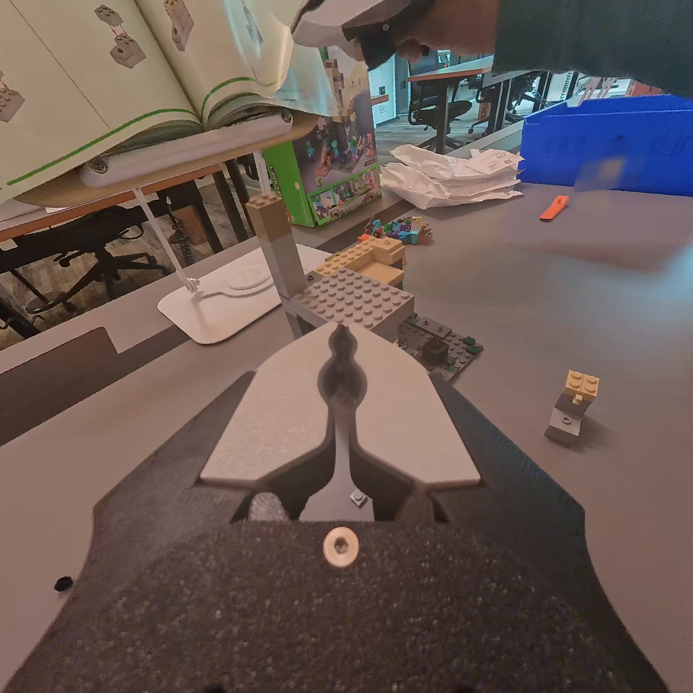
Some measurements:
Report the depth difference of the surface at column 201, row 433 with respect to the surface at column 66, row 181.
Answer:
-16.6cm
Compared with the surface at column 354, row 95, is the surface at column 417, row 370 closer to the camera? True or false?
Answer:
True
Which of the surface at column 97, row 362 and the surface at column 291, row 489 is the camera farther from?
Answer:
The surface at column 97, row 362
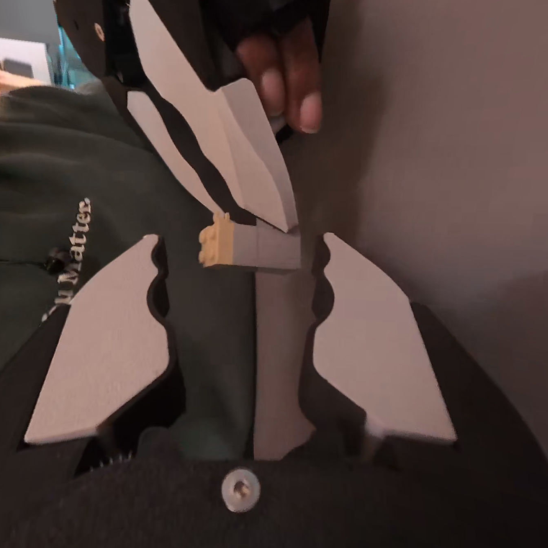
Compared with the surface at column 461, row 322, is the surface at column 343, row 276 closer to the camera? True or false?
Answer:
True
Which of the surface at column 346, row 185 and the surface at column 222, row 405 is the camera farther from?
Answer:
The surface at column 222, row 405
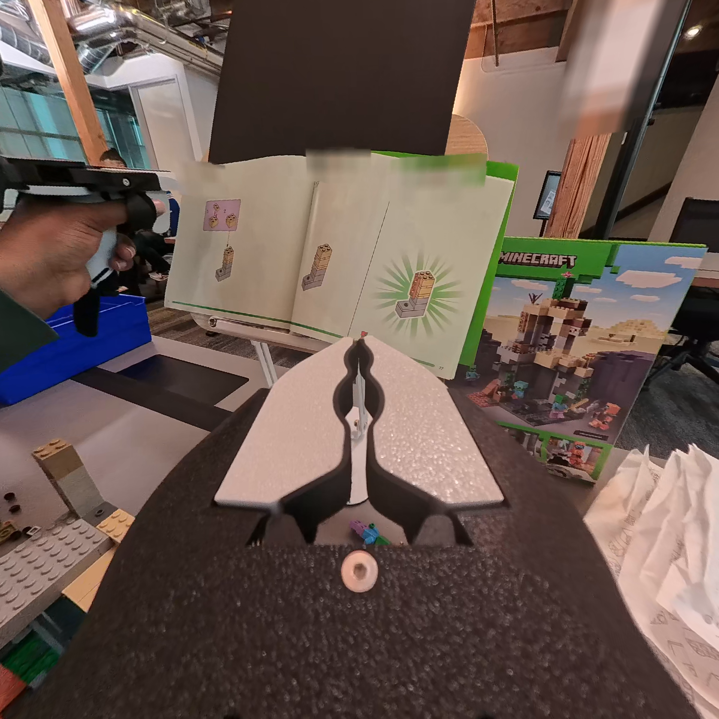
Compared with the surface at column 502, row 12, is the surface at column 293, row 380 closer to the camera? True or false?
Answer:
True
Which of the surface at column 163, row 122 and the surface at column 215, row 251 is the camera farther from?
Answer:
The surface at column 163, row 122
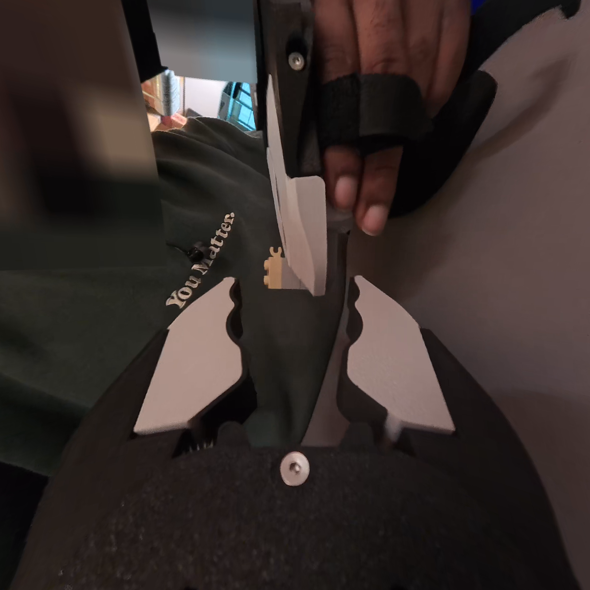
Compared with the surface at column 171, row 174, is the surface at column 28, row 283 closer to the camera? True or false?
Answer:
True
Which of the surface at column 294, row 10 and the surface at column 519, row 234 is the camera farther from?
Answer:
The surface at column 519, row 234
